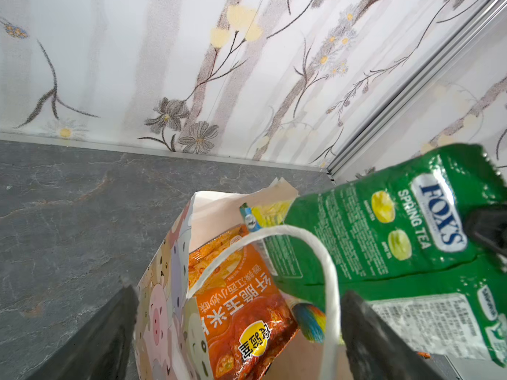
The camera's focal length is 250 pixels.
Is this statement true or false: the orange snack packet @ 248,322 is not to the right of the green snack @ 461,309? True
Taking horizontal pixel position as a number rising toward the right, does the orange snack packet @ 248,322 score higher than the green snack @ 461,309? No
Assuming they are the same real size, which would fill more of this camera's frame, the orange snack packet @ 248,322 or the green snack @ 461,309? The green snack
